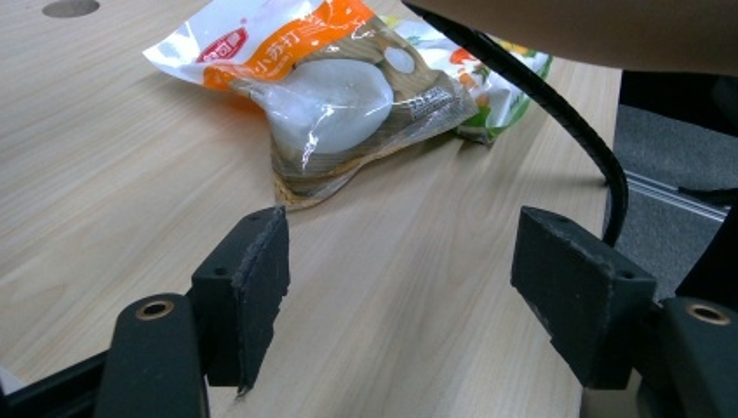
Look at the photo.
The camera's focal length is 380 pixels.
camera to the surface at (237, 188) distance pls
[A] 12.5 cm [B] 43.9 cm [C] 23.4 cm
C
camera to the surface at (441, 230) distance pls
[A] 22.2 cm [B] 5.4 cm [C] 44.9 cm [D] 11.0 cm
A
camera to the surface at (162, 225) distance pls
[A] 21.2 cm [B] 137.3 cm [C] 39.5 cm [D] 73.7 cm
A
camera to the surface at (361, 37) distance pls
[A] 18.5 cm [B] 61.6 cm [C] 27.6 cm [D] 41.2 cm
C
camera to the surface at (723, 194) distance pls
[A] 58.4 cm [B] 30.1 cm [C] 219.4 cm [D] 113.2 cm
D
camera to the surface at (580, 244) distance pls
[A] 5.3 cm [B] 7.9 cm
B
